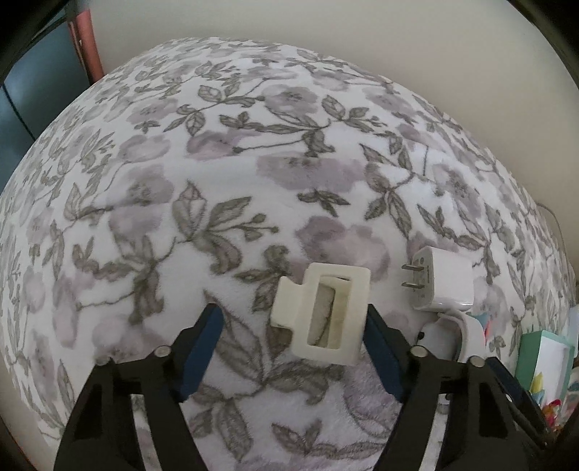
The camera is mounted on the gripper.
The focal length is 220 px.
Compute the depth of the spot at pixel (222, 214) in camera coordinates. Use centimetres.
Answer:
14.6 centimetres.
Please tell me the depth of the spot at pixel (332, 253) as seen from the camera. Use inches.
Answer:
5.7 inches.
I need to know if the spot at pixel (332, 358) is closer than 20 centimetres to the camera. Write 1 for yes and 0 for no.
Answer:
1
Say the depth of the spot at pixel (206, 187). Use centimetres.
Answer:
15.1 centimetres.
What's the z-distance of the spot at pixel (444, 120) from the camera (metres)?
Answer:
0.233 metres.
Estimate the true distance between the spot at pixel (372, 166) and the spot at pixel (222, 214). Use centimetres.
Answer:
11.9 centimetres.
